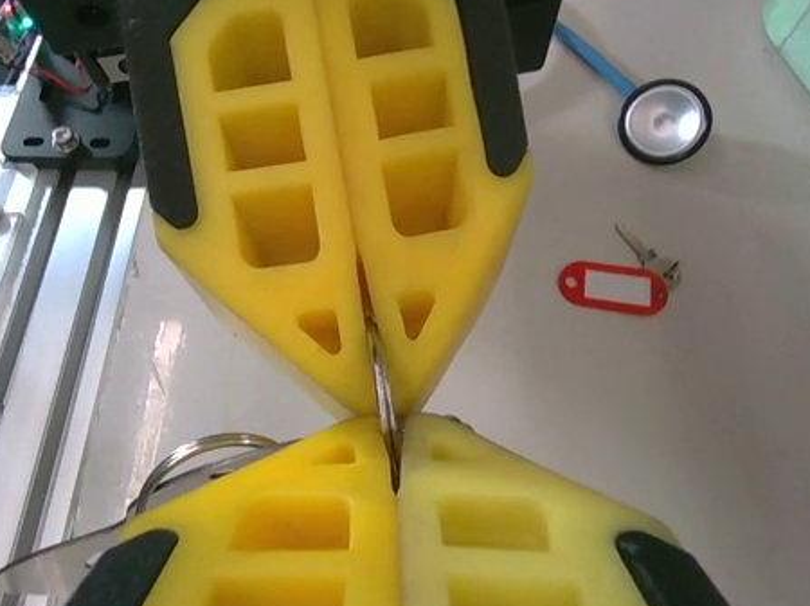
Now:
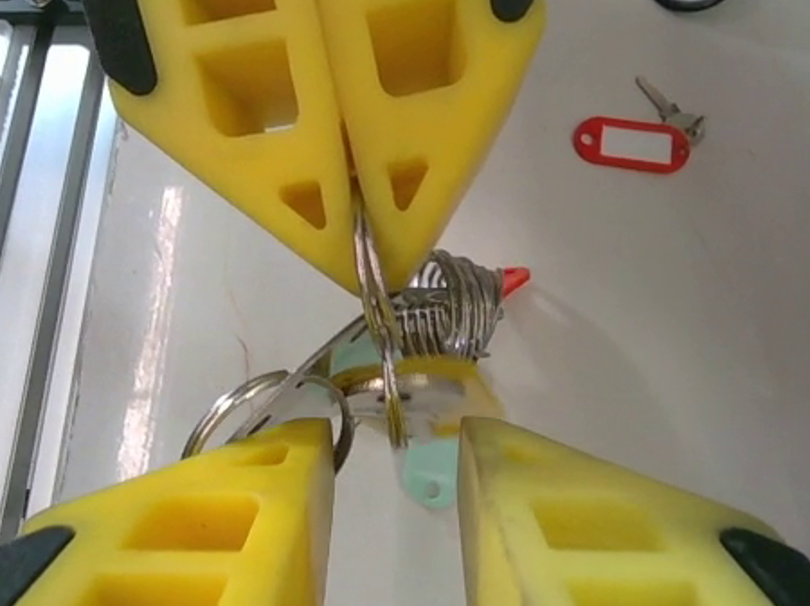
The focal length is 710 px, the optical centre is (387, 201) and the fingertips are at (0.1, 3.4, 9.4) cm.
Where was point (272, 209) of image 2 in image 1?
[290, 335]
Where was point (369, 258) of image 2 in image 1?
[383, 379]
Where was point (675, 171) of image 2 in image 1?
[655, 313]
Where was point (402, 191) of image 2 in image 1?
[411, 322]
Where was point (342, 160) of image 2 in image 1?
[357, 291]
